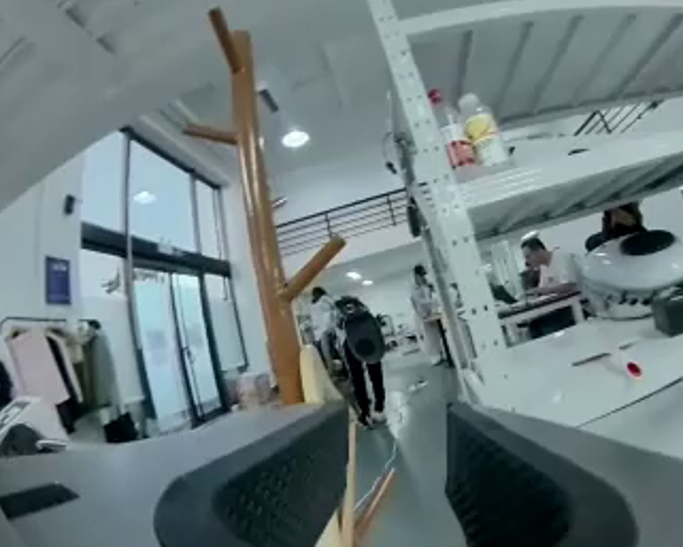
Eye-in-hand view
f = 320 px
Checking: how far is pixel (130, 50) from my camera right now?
1.336m.
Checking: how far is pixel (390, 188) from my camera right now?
5.758m.
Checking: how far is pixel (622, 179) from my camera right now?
0.718m.
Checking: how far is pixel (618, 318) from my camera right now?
0.759m.
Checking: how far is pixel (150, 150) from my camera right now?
4.387m.
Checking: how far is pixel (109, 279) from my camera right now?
3.443m.
